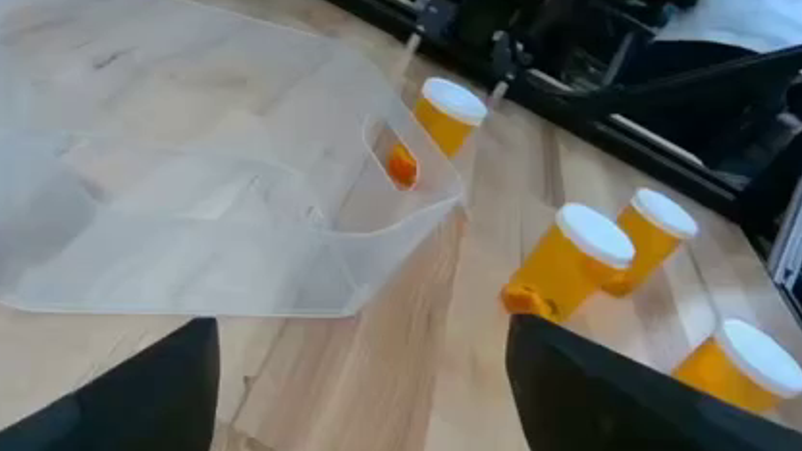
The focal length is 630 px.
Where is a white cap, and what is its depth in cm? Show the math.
Pixel: (588, 228)
Edge pixels: (560, 211), (631, 259)
Apparent span = √((631 − 560)² + (259 − 211)²) = 86 px
Actual span ≈ 4.3 cm
Distance from the camera = focal length × actual span ÷ apparent span = 630 × 4.3 ÷ 86 = 31.5 cm
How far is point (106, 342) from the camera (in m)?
0.238
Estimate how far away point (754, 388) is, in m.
0.294
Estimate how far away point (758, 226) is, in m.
0.689
